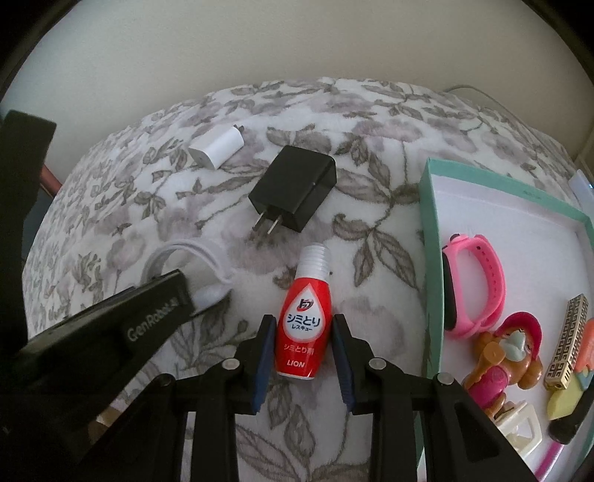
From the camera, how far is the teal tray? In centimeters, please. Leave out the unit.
11.6
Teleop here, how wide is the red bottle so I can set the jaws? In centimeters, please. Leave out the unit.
2.5
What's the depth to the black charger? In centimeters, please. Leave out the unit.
13.5
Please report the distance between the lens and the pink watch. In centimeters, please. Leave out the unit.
11.5
